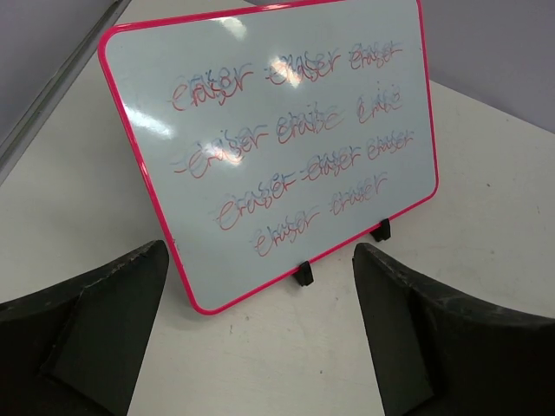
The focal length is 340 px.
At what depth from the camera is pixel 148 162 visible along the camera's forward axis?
1.055ft

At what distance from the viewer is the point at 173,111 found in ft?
1.064

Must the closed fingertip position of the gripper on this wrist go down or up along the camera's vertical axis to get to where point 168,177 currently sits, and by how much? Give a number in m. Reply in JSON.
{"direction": "up", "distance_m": 0.050}

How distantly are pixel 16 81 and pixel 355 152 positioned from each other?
1.469 ft

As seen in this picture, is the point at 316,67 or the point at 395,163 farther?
the point at 395,163

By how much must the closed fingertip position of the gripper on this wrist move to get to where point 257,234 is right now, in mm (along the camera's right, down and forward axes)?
(-10, 10, 243)

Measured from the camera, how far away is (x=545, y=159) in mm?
704

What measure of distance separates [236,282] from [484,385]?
1.115 ft

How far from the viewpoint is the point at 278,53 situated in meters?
0.367

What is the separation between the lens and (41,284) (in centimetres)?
37.2

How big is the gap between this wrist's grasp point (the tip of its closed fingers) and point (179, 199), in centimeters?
21.3

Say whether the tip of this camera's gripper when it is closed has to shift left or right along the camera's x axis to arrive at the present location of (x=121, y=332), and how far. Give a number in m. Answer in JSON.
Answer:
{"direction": "left", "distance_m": 0.042}

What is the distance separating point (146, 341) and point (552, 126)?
937 mm

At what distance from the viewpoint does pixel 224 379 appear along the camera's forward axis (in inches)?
15.11

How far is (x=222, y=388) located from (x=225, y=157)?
0.842 feet

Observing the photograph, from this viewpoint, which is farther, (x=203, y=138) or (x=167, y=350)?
(x=167, y=350)

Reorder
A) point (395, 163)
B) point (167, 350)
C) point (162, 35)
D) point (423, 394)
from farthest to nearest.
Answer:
point (395, 163) → point (167, 350) → point (162, 35) → point (423, 394)

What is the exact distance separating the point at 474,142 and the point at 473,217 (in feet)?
0.577

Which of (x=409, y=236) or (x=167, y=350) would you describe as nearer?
(x=167, y=350)

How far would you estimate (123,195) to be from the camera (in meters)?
0.436

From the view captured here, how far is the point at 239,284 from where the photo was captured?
39.1cm

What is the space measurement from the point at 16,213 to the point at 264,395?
0.357m

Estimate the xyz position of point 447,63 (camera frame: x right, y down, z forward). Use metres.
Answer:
(0.353, -0.296, 0.676)

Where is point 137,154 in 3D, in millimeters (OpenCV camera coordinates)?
(-124, -53, 316)

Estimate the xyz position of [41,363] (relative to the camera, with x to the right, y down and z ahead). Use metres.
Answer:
(-0.048, 0.032, 0.070)

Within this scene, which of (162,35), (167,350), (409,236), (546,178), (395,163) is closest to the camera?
(162,35)

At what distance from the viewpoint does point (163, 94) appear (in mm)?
317
